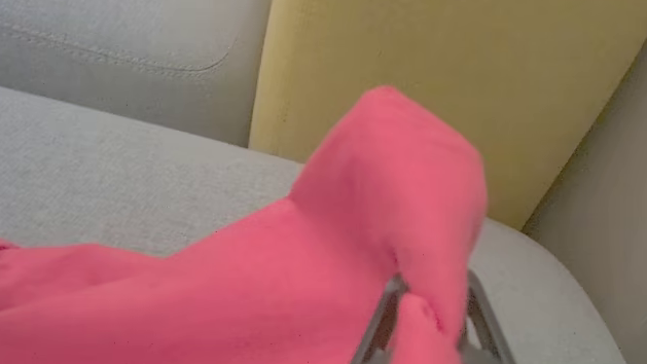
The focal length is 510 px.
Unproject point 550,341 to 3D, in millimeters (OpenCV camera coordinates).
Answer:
(150, 106, 308)

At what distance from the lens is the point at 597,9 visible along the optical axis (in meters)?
0.387

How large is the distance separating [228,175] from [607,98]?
1.099 feet

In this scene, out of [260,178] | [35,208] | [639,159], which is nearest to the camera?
[35,208]

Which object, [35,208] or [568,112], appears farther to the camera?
[568,112]

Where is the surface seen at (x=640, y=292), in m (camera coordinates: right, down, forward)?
(0.259, 0.089, 0.371)

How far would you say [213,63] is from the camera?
560 mm

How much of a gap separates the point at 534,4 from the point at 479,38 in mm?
48

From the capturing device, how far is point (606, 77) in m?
0.419

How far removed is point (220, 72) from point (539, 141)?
1.067 ft

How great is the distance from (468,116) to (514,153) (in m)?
0.065

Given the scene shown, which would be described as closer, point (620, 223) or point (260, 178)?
point (260, 178)

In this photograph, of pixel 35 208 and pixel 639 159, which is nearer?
pixel 35 208

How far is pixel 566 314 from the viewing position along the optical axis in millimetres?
344

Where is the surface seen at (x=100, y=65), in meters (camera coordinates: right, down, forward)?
(-0.191, -0.100, 0.503)

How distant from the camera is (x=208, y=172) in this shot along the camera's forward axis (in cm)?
34.6

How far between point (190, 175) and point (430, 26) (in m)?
0.210

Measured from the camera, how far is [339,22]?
0.413 m

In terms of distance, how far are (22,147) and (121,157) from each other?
0.048 meters

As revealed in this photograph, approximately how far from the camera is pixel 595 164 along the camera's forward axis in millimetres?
468

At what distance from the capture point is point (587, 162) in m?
0.479

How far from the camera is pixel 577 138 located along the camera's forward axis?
457 millimetres

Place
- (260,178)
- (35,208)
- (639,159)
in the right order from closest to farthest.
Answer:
(35,208)
(260,178)
(639,159)
